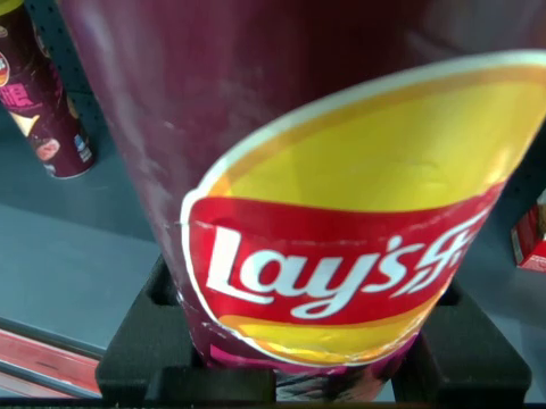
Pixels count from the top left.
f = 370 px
* **depth of the spot at pixel (13,324):** 13 inches
* **camera range to the spot at pixel (55,366):** 13 inches
* **the spot at pixel (479,265) / the spot at pixel (38,89) distance:** 18 inches
* **straight-line distance the spot at pixel (13,324) to the spot at pixel (505,320):** 17 inches
* **measured distance the spot at pixel (55,366) to the spot at pixel (542,207):** 18 inches
